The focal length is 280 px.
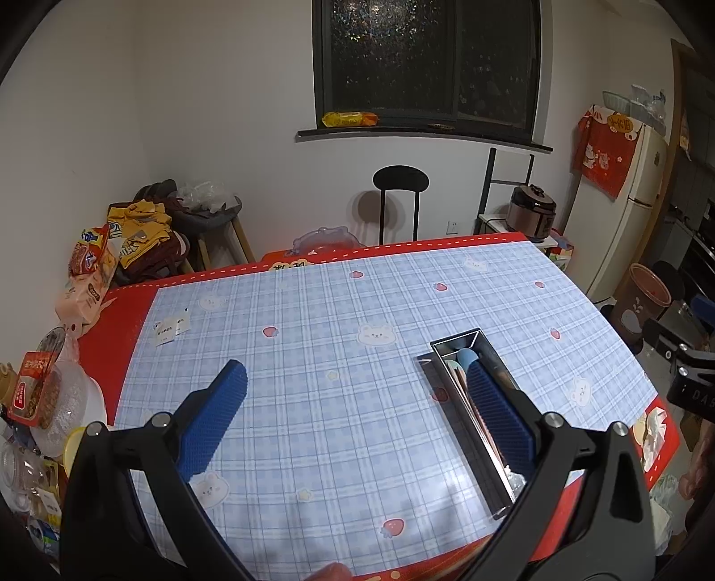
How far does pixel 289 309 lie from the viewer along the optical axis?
1.715 feet

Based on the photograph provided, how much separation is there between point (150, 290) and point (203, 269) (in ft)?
1.767

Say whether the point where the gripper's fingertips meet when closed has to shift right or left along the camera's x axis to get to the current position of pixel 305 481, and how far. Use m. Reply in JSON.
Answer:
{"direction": "left", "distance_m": 0.066}

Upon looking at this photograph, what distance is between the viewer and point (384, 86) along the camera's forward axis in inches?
43.04

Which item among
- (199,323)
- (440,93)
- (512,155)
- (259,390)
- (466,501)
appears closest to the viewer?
(466,501)

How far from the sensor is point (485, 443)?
27.8 cm

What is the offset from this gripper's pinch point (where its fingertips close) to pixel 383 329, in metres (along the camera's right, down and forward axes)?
(0.047, 0.041, 0.354)

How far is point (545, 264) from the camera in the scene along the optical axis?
633 mm

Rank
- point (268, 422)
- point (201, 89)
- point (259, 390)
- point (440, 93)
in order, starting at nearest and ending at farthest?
1. point (268, 422)
2. point (259, 390)
3. point (201, 89)
4. point (440, 93)

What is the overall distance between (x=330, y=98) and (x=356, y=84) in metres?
0.146

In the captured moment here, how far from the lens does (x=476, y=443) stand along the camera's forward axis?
0.309 m

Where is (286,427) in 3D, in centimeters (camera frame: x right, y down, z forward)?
(-10.0, 19.8, 34.3)

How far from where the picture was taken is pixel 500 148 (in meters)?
1.298

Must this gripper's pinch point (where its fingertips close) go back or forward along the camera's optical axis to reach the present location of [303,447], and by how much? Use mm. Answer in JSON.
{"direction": "forward", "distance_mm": 191}

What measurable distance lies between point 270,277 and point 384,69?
1.176 m

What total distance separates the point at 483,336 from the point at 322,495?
33.8 cm

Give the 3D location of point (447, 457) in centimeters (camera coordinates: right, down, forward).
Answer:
(12.1, 22.9, 30.3)

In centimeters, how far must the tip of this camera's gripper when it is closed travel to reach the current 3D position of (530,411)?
8.3

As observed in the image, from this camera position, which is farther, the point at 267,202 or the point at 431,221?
the point at 431,221

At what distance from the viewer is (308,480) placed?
0.285 meters

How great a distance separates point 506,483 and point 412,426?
15.8 cm

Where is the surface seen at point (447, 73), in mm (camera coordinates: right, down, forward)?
(482, -1136, 1082)

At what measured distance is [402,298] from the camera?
545 mm

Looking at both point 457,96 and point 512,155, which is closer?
point 457,96

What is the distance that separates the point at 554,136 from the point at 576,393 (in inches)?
69.52

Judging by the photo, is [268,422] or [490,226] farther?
[490,226]

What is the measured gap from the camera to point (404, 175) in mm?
1127
